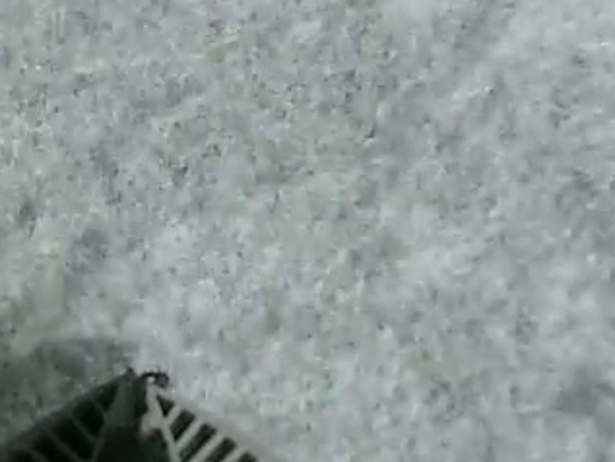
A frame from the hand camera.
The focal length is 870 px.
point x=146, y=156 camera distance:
13.5 centimeters
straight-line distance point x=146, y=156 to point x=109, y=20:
2.2 centimeters
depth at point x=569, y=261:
13.2 centimeters
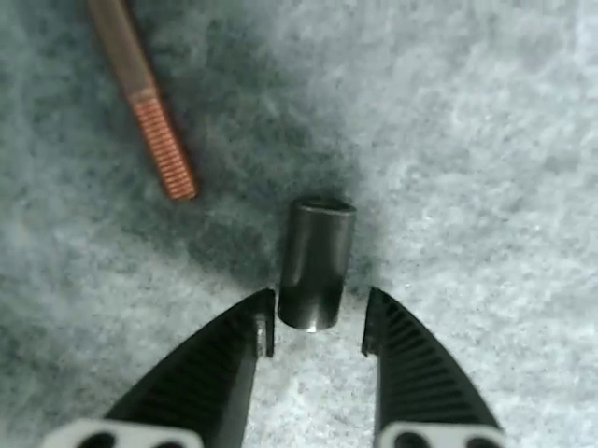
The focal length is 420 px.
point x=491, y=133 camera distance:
11.7 centimeters
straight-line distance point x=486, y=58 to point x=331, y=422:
11.7 centimeters
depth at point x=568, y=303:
13.1 centimeters
